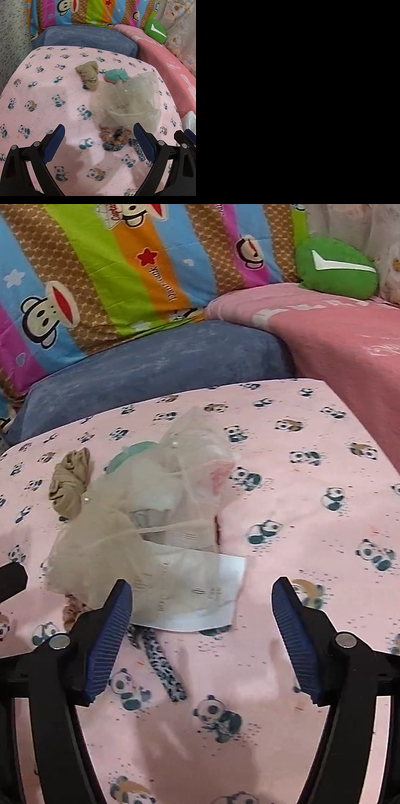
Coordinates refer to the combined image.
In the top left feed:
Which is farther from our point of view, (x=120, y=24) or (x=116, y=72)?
(x=120, y=24)

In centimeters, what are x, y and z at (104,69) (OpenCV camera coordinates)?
(2.3, -10.1, 31.6)

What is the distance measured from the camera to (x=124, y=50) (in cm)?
63.0

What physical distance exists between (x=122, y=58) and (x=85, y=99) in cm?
29.2

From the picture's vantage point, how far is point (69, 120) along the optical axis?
195 mm

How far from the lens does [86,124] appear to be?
19.8cm

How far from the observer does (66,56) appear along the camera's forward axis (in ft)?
1.06

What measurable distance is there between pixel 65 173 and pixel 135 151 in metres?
0.16

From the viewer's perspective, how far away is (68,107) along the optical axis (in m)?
0.21

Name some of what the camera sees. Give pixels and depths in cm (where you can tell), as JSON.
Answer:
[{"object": "sheer beige mesh bag", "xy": [129, 102]}, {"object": "panda-print pink table", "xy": [40, 93], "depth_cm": 21.5}]

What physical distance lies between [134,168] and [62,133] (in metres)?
0.18

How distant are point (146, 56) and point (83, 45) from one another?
0.48 m

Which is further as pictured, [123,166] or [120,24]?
[120,24]

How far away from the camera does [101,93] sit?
253 mm

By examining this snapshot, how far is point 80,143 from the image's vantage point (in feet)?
0.57

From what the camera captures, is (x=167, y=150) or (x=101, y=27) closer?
(x=167, y=150)

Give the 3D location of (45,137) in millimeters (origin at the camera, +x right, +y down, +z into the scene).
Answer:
(-55, 41, 80)

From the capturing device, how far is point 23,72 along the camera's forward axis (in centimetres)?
24.3
